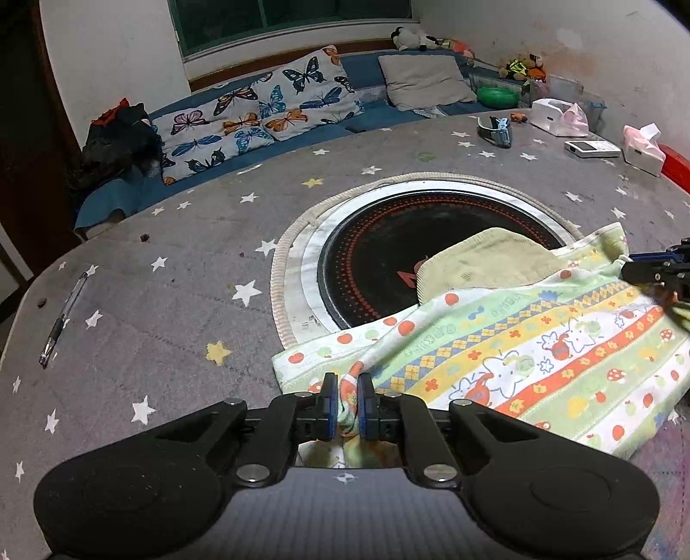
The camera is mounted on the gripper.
Is it the patterned cloth at (531, 353) or the blue watch at (496, 129) that's farther from the camera? The blue watch is farther.
Compute the norm of the vector from the blue watch at (496, 129) to the pale green cloth at (483, 263). My estimate is 31.8 cm.
what's the real distance the round black burner plate at (388, 250) to the star-printed table cover at (173, 267) 22.4 cm or so.
